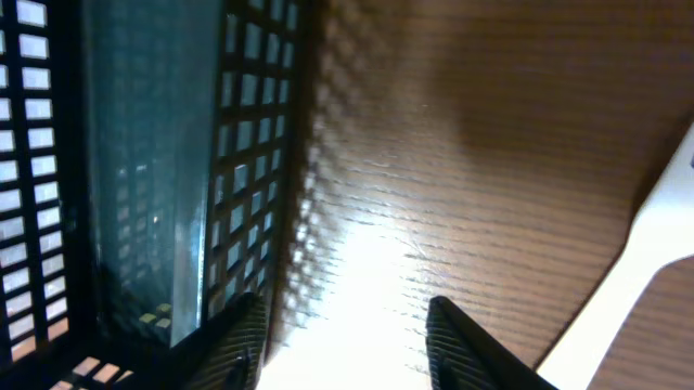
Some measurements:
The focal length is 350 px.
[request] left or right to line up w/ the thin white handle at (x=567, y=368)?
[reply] right
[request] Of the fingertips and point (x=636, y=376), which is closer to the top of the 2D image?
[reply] the fingertips
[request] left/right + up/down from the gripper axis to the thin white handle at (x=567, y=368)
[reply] 9.5 centimetres to the right and 5.8 centimetres down
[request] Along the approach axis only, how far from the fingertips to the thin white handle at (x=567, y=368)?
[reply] 3.3 centimetres
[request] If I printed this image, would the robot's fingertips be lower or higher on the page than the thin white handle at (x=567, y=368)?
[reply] higher
